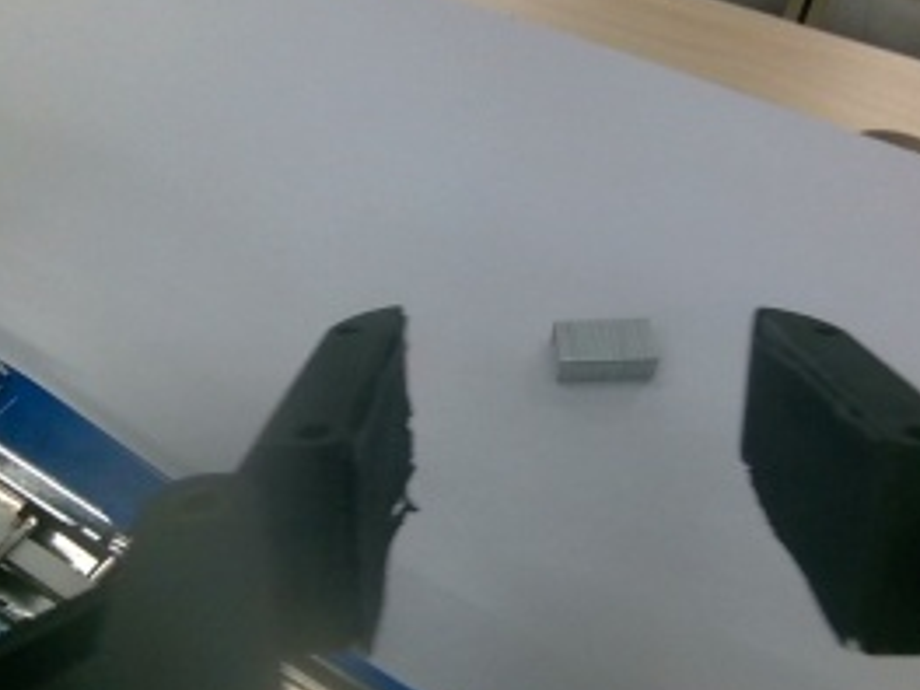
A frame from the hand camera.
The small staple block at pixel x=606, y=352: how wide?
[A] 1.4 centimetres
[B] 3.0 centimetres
A

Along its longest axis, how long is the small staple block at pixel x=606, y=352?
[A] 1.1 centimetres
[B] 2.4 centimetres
B

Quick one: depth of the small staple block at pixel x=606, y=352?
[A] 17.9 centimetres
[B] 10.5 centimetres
A

